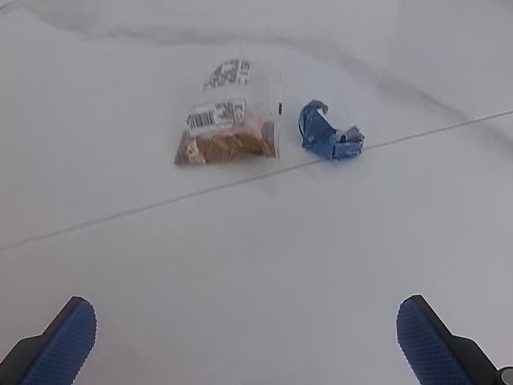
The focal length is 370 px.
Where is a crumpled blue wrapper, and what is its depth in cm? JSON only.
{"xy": [330, 139], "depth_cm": 32.1}
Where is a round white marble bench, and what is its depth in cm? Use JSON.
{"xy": [425, 282], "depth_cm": 26.6}
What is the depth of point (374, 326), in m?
0.253
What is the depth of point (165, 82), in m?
0.398
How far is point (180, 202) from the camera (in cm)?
31.8
